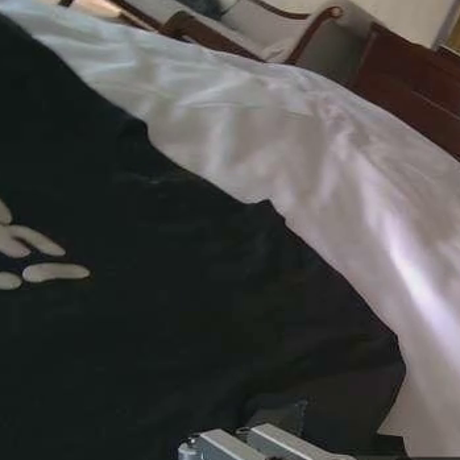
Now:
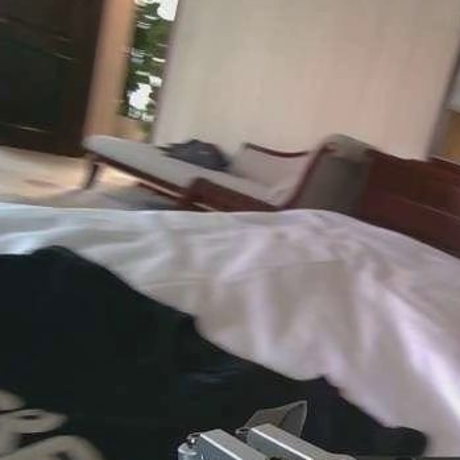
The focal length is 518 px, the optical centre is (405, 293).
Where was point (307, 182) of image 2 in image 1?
[304, 47]
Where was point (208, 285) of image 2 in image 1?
[168, 103]
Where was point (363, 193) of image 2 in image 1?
[361, 71]
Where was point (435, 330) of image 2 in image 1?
[399, 196]
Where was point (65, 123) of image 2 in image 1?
out of view
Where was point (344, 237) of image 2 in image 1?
[328, 101]
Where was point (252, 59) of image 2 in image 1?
out of view
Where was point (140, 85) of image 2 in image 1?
out of view
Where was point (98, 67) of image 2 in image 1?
out of view
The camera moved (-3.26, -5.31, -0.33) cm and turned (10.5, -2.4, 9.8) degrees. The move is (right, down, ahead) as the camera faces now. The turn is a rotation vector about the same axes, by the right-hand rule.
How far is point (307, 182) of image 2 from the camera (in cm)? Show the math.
In image 1: (304, 47)
Lens distortion: small
With the camera's turn undone = (304, 47) rotated by (-10.5, 2.4, -9.8) degrees = (302, 173)
Parallax in y = 173 - 182 = -9 px, too small to triangulate
Depth ~ 300.6 cm
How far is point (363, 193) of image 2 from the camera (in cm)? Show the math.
In image 1: (361, 71)
Lens distortion: small
With the camera's turn undone = (361, 71) rotated by (-10.5, 2.4, -9.8) degrees = (358, 185)
Parallax in y = 185 - 193 = -8 px, too small to triangulate
Depth ~ 318.2 cm
